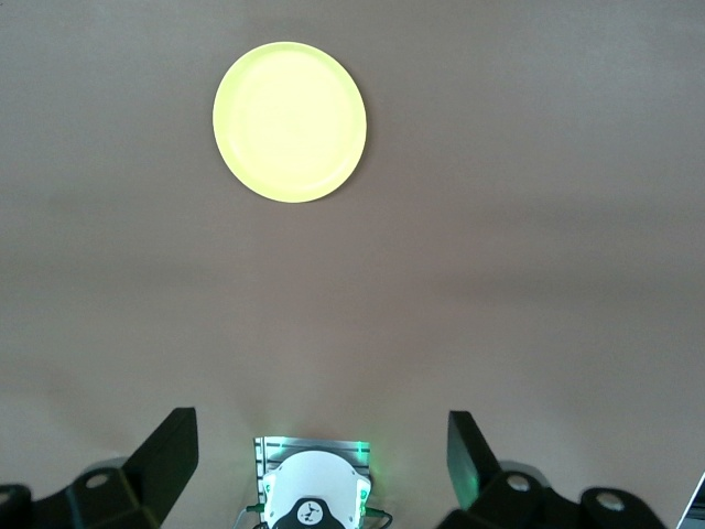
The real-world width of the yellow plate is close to 0.19 meters.
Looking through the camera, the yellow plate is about 0.52 meters away.
